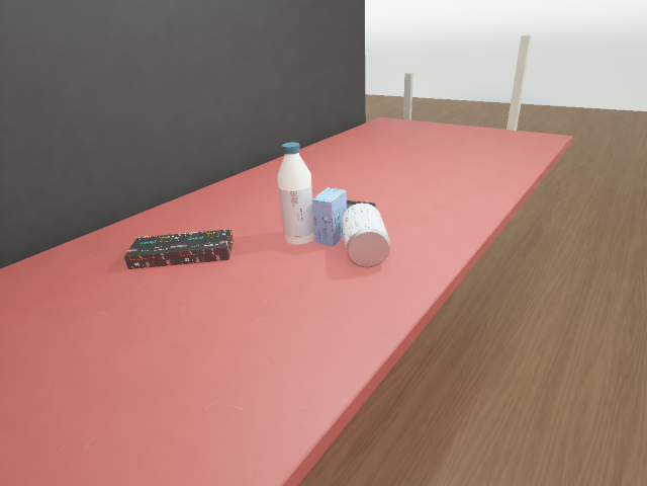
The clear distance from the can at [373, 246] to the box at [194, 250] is 21 centimeters.
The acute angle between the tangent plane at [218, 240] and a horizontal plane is 0 degrees.
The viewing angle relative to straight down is 61 degrees.
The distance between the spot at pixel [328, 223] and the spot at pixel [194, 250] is 24 centimeters.
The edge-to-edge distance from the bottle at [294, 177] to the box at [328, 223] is 1 centimeter.
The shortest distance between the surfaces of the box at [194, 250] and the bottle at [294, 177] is 10 centimeters.
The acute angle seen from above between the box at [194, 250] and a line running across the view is 5 degrees.
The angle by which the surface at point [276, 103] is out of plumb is 0 degrees.
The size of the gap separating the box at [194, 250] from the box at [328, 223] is 16 centimeters.
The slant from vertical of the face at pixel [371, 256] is 0 degrees.
